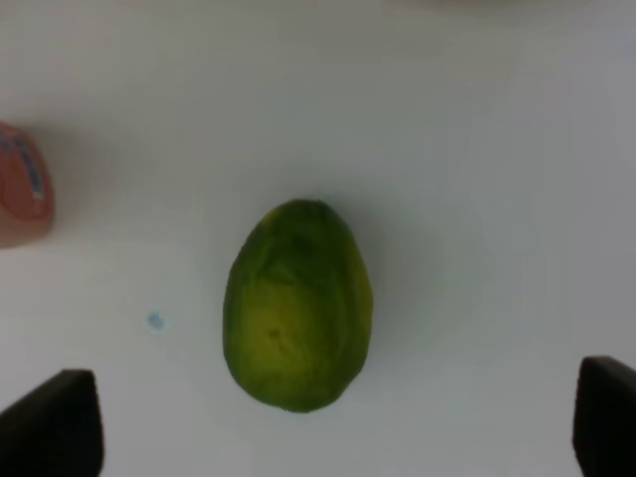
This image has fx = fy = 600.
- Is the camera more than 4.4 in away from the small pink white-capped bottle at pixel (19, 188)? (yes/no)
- Yes
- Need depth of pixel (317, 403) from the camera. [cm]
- It's about 23.3 cm away.
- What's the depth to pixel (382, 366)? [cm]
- It's about 28.8 cm away.
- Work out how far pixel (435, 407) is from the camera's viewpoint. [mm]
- 289 mm.
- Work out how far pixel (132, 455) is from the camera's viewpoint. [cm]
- The depth is 28.6 cm.
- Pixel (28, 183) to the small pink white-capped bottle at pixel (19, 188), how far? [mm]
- approx 9 mm
